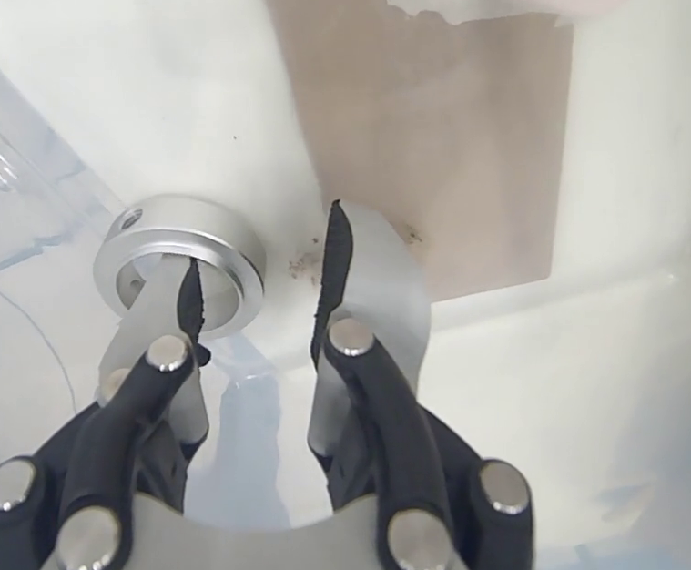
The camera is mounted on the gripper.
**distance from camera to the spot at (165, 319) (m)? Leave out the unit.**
0.094

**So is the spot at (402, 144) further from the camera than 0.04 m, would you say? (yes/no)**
yes

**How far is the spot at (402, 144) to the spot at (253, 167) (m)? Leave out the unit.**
0.037

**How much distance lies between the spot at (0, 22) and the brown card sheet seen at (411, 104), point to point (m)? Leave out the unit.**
0.089

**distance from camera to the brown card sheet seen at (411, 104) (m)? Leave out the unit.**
0.099

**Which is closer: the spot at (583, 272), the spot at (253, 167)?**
spot at (253, 167)

